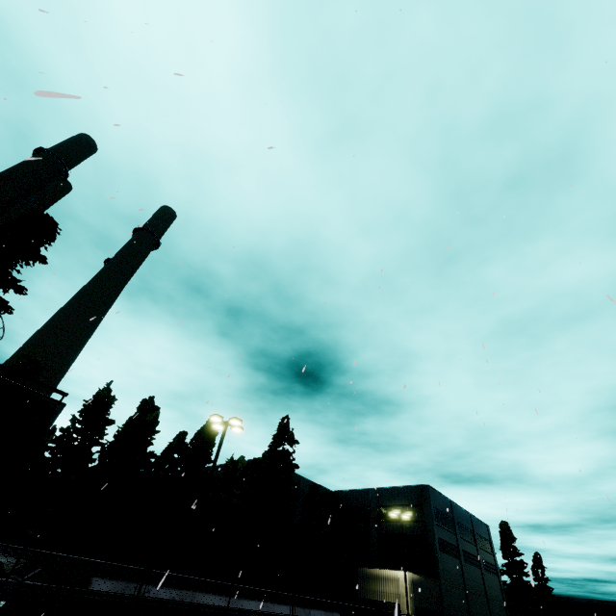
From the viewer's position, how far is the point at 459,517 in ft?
152

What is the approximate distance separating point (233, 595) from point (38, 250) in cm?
2066

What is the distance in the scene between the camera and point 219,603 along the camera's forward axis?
934cm

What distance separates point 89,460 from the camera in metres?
32.8

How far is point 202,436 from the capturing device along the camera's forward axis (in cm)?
3400

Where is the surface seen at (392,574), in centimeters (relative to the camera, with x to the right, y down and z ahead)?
(867, 2741, 3172)

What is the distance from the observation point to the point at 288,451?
91.0 ft

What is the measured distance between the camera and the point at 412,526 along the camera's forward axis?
40.1m

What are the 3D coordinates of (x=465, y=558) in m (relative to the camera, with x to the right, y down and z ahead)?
(21.79, 34.72, 42.66)

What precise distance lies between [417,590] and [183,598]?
3392 centimetres

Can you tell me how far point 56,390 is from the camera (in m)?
8.47

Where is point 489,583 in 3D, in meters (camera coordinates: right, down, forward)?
(26.97, 40.99, 45.78)

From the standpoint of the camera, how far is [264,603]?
1044 cm

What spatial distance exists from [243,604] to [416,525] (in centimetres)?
3887

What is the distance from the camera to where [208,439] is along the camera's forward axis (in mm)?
33406

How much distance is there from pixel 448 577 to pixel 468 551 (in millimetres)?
9775
